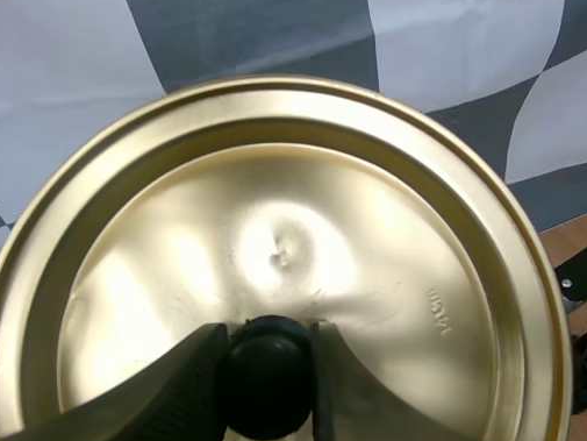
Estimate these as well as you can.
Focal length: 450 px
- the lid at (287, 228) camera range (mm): 142
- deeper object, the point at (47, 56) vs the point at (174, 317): point at (47, 56)
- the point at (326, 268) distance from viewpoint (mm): 141
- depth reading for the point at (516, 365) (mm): 128
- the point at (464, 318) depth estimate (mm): 136
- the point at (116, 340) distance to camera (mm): 140
